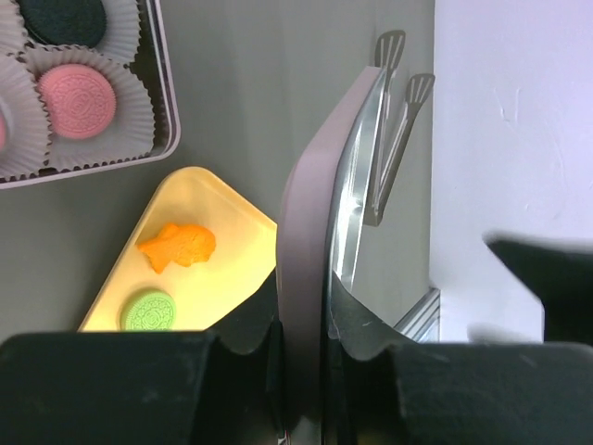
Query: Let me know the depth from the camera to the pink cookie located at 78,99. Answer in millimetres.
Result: 211 mm.
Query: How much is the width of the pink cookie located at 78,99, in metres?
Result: 0.039 m.
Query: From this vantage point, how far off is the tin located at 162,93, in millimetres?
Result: 229 mm.
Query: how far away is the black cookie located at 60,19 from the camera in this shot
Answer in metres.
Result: 0.204 m.
